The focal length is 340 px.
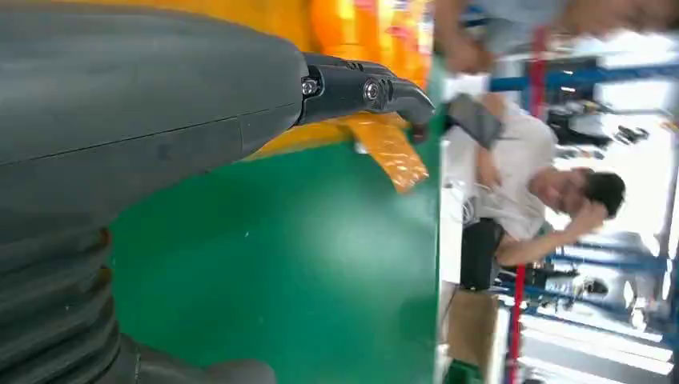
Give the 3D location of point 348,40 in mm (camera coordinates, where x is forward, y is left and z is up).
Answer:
(389, -4, 176)

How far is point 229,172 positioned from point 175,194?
0.189 ft

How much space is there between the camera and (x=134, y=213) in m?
0.26

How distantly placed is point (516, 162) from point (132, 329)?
1.32m

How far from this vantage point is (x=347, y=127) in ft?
1.56

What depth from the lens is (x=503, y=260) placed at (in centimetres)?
117.9

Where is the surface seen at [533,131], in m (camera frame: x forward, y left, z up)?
(1.278, -0.706, 0.235)

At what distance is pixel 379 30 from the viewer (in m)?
0.41

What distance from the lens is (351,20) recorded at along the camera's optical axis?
15.15 inches

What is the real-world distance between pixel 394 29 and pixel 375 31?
0.04 meters

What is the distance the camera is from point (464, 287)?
1.14m

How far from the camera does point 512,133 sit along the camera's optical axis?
4.153 ft

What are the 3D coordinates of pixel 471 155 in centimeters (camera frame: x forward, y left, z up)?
(120.2, -44.1, 13.5)

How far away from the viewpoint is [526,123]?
1274 millimetres

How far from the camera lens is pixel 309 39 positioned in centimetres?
39.2
